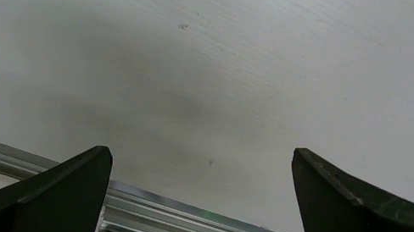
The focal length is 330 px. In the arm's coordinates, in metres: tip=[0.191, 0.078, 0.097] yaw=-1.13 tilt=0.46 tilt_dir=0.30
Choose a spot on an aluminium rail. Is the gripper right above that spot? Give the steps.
Aluminium rail: at (201, 220)
Spot straight below the gripper: (196, 88)
Offset right in the image ≈ 0.002 m
Offset up in the image ≈ -0.123 m
Image right, in the arm's axes = (cos(yaw), sin(yaw)) = (cos(-1.13), sin(-1.13)) = (0.427, -0.904)
Image up, in the arm's axes = (-sin(yaw), cos(yaw)) = (0.904, 0.427)
Move = offset right × image right + offset up × image up = 0.002 × (0.427, -0.904) + (-0.123) × (0.904, 0.427) = (-0.110, -0.054) m
Target = tip + move = (0.191, 0.078) + (-0.110, -0.054) = (0.081, 0.024) m
Distance to move = √((-0.110)² + (-0.054)²) = 0.123 m
Lined up (within 0.02 m)? 0.123 ≥ 0.02, so no
